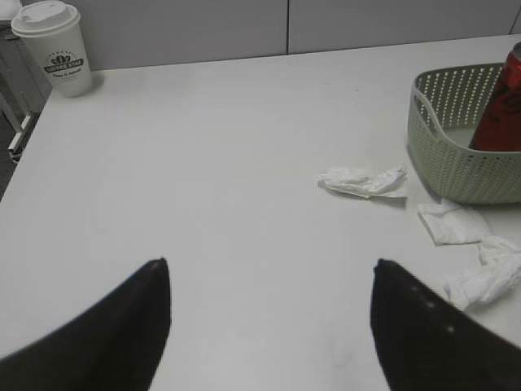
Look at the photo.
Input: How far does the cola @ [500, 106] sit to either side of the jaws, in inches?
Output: right 9.4 in
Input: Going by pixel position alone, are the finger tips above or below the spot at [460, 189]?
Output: below
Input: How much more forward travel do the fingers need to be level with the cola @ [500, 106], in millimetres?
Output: 316 mm
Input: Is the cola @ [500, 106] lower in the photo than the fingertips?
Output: no
